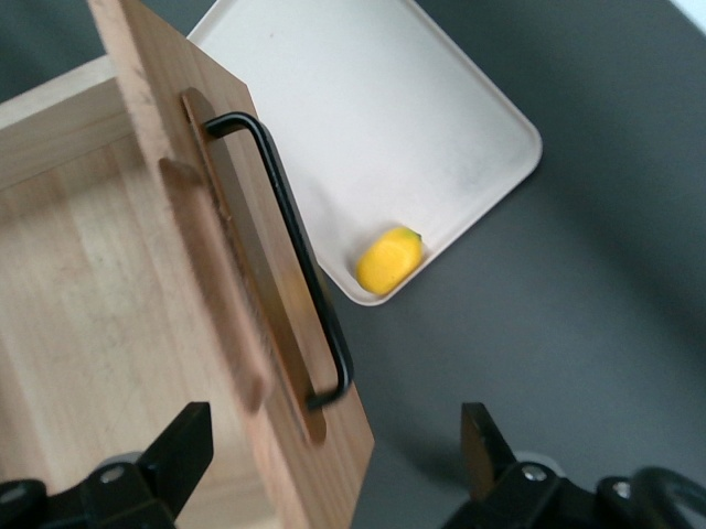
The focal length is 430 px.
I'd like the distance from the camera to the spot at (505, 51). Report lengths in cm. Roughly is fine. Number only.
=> 43
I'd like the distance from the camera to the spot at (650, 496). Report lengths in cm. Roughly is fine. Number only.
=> 8
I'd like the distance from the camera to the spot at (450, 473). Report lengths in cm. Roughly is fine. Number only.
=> 50
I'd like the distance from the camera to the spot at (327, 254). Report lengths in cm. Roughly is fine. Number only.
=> 50
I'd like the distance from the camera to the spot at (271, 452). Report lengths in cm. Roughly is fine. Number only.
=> 18
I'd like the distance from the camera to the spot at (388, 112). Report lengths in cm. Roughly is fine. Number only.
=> 47
